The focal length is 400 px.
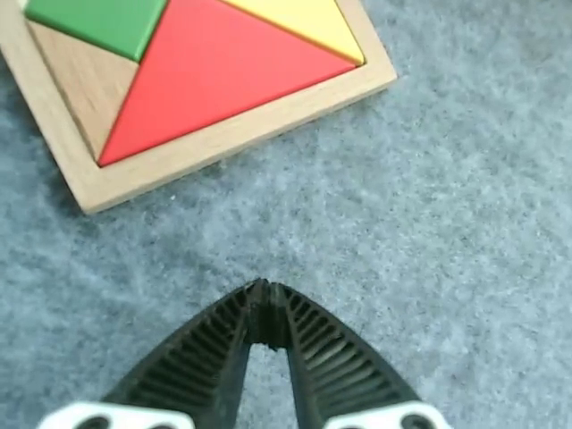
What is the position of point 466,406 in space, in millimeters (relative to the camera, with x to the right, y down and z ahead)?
(64, 73, 153)

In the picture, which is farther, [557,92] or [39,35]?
[557,92]

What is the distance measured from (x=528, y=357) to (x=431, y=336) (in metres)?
0.045

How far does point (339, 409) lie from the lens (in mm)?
79

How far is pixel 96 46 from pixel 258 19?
54mm

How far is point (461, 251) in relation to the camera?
0.163 metres

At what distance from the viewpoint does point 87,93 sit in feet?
0.403

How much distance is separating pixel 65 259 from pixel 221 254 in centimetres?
4.7

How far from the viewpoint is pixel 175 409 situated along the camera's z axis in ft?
0.251

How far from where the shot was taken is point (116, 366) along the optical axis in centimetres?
12.3

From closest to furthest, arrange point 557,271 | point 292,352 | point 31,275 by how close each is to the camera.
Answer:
1. point 292,352
2. point 31,275
3. point 557,271

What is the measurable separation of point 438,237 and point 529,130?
7.0 centimetres

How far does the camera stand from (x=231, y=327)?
102 mm

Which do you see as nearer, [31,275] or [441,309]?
[31,275]

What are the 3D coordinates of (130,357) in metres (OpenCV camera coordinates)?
(-0.051, 0.044, 0.124)

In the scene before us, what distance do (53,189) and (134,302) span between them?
0.043 metres

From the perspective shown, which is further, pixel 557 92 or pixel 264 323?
pixel 557 92

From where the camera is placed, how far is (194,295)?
0.132m

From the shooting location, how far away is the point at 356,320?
0.147 metres

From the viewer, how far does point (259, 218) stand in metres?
0.141

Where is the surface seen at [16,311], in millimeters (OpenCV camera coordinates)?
(-82, 28, 117)

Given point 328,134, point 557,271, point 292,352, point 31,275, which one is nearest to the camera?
point 292,352

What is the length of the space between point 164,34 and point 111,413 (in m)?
0.111
